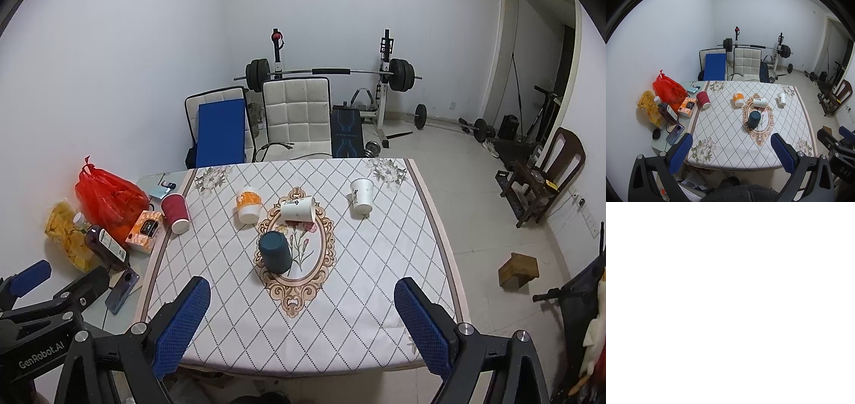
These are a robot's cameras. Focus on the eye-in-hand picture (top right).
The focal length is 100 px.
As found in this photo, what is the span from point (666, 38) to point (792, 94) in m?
1.217

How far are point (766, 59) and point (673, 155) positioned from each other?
264.3 cm

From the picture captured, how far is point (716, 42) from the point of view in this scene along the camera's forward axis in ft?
6.568

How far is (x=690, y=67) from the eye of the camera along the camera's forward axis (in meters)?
1.087

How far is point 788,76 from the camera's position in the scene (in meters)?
2.198

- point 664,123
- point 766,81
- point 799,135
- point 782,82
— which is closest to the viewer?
point 799,135

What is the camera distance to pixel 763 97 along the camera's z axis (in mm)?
726

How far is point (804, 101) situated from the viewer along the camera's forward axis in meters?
1.625

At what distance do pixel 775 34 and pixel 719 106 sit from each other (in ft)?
7.414

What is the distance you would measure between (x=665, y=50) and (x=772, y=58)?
7.691ft

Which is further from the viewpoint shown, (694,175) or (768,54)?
(768,54)

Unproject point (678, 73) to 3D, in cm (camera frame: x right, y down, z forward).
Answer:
(-52.9, -28.8, 84.6)

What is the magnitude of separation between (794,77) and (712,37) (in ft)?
7.514

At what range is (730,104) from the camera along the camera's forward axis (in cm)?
68.9

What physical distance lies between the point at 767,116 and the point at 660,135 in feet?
2.553

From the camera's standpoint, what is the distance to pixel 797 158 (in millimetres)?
56

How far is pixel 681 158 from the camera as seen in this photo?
74 millimetres

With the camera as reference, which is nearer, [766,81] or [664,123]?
[664,123]

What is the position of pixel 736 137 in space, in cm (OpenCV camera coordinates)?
(3.5, 21.4, 52.7)

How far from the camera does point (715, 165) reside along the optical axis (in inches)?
16.60

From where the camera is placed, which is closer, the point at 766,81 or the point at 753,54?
the point at 753,54

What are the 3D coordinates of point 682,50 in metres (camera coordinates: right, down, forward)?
(-0.508, -0.547, 0.828)

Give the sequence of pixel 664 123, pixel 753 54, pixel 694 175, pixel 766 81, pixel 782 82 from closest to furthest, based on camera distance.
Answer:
pixel 664 123
pixel 694 175
pixel 753 54
pixel 766 81
pixel 782 82
